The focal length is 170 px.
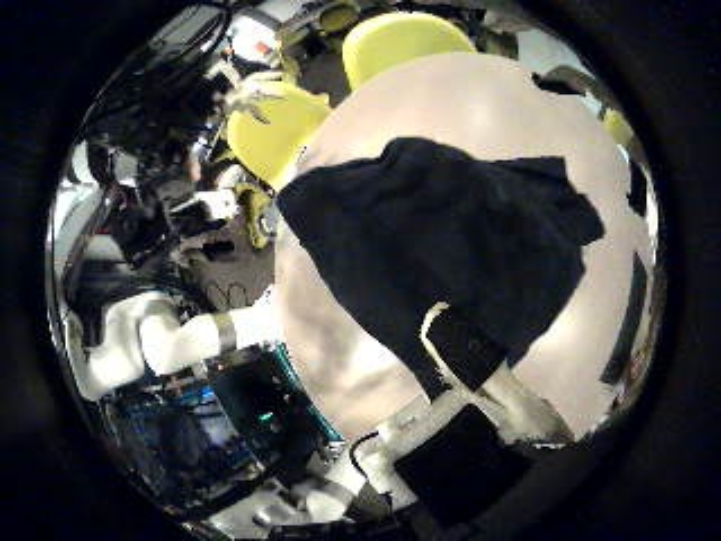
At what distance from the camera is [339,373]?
25.7cm

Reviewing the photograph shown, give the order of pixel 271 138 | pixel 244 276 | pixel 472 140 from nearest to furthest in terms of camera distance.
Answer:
pixel 472 140
pixel 271 138
pixel 244 276

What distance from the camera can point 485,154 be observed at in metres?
0.159

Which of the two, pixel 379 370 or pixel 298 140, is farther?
pixel 298 140

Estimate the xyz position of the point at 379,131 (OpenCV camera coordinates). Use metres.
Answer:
(0.039, -0.216, 0.227)

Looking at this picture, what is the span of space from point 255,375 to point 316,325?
35.4 centimetres

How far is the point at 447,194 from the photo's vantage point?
168mm

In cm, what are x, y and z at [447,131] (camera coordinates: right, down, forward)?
(13.0, -19.0, 18.0)

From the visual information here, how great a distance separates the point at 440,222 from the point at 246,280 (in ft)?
6.970

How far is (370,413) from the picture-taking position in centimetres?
22.8

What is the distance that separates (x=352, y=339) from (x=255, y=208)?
1.576 meters

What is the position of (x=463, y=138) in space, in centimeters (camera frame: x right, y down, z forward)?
(14.7, -17.4, 17.1)

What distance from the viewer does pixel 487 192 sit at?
14.4cm

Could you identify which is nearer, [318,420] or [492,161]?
[492,161]

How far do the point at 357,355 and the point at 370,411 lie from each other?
0.109 metres

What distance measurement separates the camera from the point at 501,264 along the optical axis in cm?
14.1

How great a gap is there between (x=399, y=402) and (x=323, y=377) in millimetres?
141

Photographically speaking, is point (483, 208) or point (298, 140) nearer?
point (483, 208)

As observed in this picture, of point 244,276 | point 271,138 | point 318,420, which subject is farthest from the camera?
point 244,276

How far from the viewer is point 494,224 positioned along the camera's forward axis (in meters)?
0.143

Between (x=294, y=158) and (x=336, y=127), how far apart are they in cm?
65.4

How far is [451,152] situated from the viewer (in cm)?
16.2

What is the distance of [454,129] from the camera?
17.5cm
